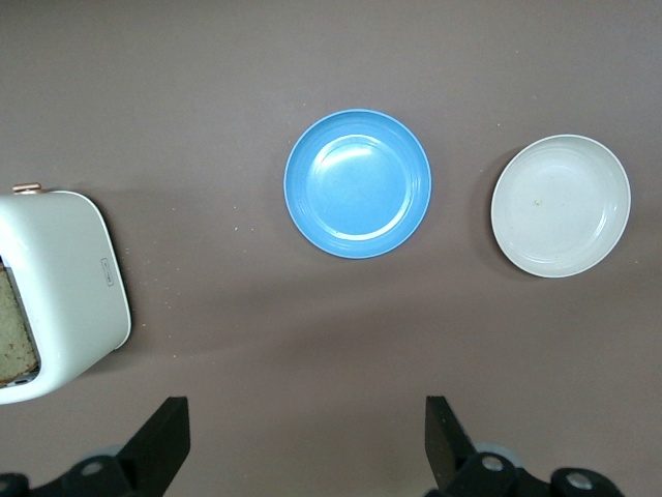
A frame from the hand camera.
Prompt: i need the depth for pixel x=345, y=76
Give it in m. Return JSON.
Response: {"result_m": 0.538}

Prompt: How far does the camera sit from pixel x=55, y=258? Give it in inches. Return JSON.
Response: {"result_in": 17.2}

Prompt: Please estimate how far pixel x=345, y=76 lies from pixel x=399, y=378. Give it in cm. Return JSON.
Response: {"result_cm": 44.3}

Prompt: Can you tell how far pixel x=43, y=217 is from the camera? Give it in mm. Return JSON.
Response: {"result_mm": 438}

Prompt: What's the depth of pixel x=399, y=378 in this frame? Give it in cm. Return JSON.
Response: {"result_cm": 61.0}

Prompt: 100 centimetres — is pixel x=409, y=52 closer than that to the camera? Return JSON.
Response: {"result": true}

